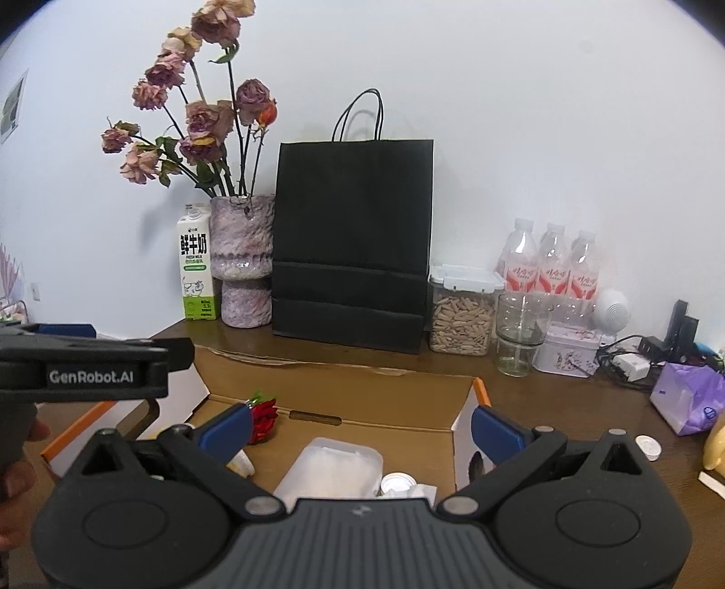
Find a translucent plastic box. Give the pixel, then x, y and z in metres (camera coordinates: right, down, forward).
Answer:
(333, 467), at (-0.022, 0.104, 0.234)

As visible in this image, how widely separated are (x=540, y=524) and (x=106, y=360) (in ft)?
0.439

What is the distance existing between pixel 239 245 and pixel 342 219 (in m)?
0.181

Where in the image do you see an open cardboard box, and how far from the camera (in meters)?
(363, 390), 0.336 meters

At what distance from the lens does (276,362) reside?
34.0cm

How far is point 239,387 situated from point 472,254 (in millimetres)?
439

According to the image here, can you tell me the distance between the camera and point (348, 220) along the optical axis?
0.489m

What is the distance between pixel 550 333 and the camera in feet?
1.510

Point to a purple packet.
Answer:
[687, 401]

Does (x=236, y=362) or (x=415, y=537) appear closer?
(x=415, y=537)

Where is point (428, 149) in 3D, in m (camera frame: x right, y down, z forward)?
(0.091, -0.246, 0.417)

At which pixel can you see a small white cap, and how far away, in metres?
(395, 481), 0.249 metres

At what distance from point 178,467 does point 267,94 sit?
494 millimetres

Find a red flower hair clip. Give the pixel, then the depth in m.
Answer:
[264, 415], 0.302 m

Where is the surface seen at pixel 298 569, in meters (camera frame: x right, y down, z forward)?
(-0.010, 0.036, 0.040)

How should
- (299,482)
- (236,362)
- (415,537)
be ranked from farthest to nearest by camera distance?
(236,362) > (299,482) > (415,537)

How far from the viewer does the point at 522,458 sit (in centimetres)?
7.2

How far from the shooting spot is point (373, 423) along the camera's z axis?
1.142ft

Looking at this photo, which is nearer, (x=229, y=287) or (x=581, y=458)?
(x=581, y=458)

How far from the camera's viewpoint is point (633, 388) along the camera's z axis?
1.347 feet

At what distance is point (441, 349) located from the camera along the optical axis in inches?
20.75

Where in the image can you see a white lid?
[648, 446]

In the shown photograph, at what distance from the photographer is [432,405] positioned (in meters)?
0.330
